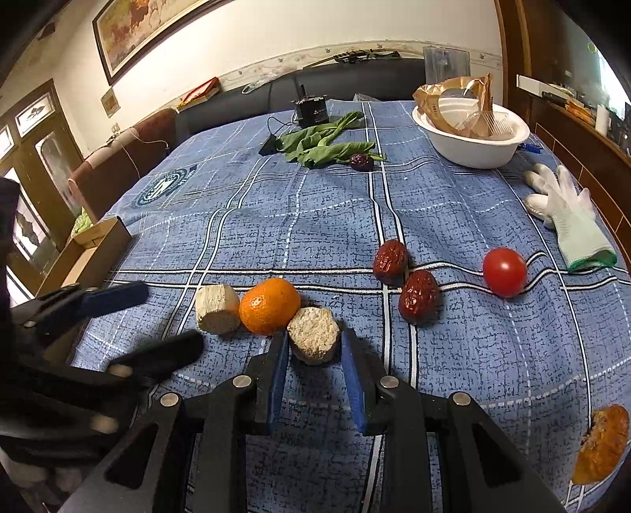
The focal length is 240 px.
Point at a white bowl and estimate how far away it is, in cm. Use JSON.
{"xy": [467, 152], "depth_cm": 18.9}
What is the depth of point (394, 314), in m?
0.132
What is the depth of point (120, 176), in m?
1.137
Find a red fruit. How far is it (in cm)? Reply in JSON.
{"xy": [504, 269], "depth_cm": 10.8}
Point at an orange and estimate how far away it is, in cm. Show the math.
Location: (268, 307)
Endpoints: (243, 324), (295, 289)
Apparent size = sqrt((295 - 243)**2 + (324 - 289)**2) = 63 px
Physical size ~ 3.5 cm
Distance = focal length * physical size / apparent size = 240 * 3.5 / 63 = 13.3 cm
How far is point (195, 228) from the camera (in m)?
0.229
